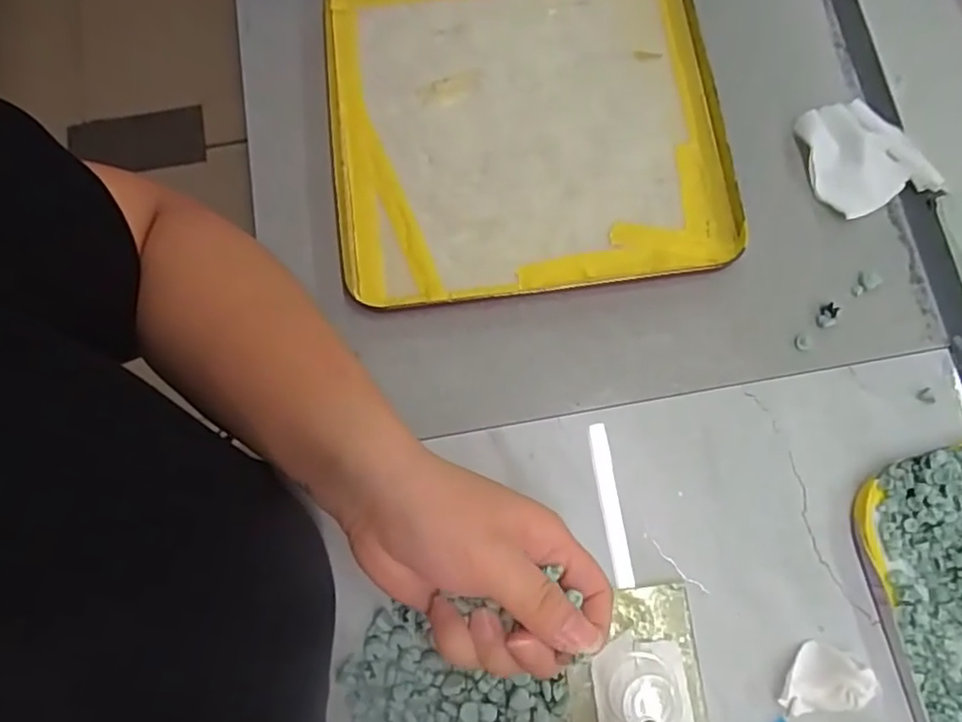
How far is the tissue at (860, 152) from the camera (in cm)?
39.2
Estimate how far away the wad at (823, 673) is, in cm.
31.7
